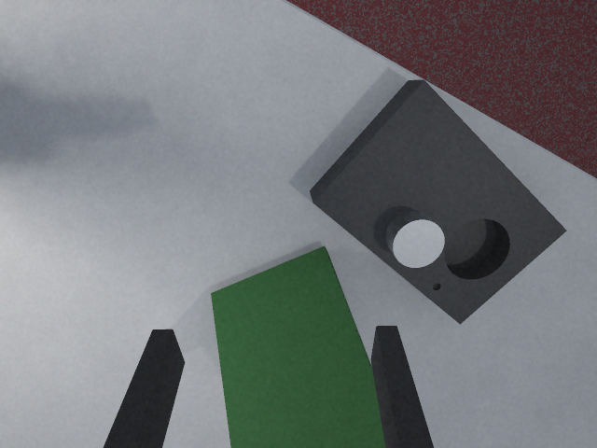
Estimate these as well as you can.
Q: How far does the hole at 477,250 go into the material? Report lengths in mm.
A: 21 mm
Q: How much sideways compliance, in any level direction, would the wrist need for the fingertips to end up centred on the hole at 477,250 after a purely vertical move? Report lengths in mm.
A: 173 mm
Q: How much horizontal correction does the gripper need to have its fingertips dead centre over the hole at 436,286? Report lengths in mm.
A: 160 mm
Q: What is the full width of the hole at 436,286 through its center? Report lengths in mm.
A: 7 mm
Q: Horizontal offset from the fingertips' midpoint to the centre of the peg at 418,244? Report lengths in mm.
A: 113 mm
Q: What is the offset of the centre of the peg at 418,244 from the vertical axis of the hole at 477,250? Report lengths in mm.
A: 60 mm
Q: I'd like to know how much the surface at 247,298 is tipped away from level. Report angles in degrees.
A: 59°
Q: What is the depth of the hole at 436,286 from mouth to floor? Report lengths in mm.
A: 4 mm
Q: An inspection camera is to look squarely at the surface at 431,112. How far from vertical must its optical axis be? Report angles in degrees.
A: 0°
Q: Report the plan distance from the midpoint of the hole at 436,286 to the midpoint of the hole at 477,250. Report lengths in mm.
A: 45 mm
